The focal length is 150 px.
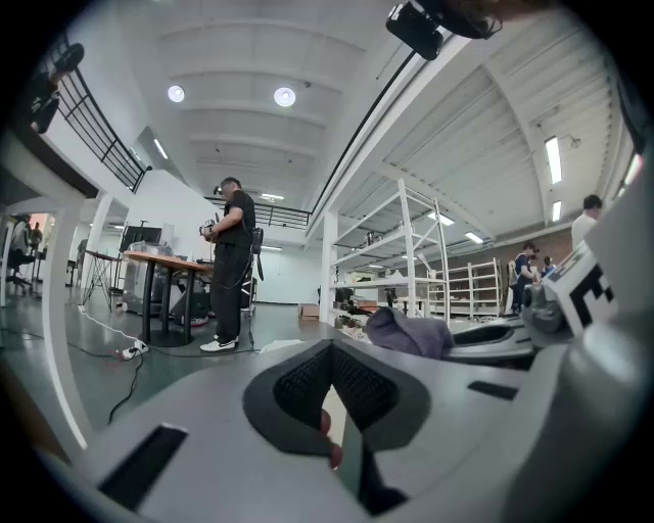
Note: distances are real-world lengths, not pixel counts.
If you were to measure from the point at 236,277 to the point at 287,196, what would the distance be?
746.3 cm

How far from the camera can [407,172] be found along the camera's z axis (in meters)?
2.27

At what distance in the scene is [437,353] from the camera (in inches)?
4.58

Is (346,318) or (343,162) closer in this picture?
(343,162)

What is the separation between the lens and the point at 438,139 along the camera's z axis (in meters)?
1.54

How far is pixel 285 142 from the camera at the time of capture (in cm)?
456.2

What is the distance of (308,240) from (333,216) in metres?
2.18

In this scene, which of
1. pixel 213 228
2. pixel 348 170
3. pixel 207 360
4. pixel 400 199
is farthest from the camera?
pixel 348 170

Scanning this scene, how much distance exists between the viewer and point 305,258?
635.3 cm

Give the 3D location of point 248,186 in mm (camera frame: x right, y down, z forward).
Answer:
(-3919, -3779, 6618)

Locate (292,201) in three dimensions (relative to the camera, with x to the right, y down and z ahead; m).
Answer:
(-1.962, -3.368, 7.980)

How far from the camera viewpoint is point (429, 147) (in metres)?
1.72

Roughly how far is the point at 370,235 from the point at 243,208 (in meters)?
1.43

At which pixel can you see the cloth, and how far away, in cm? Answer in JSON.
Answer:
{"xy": [409, 331], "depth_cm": 13.3}

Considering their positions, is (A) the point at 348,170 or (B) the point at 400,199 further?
(A) the point at 348,170

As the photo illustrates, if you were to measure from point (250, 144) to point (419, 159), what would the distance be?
5.65m

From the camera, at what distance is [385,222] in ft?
6.56

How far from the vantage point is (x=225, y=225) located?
118.5 centimetres
